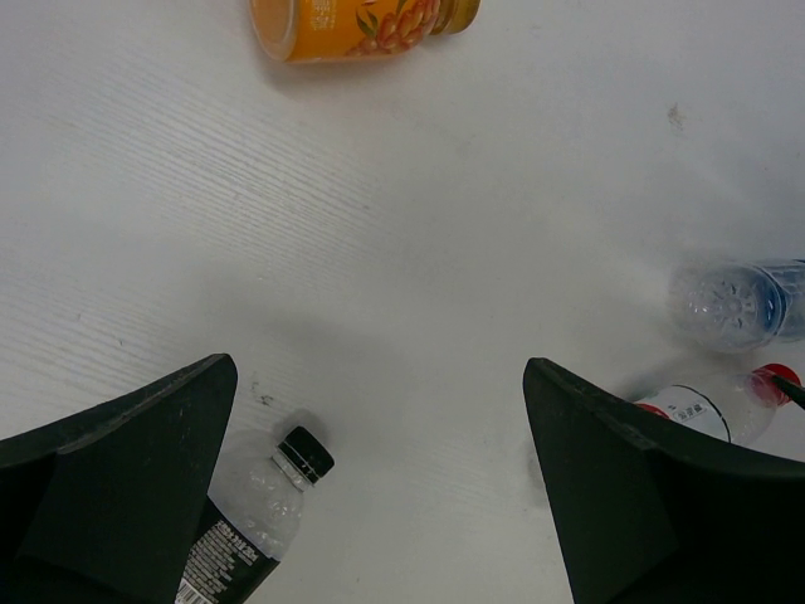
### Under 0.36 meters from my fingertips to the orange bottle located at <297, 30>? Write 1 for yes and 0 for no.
1

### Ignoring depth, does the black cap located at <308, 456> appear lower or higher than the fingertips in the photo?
lower

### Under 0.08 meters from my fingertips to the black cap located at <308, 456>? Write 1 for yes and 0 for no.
0

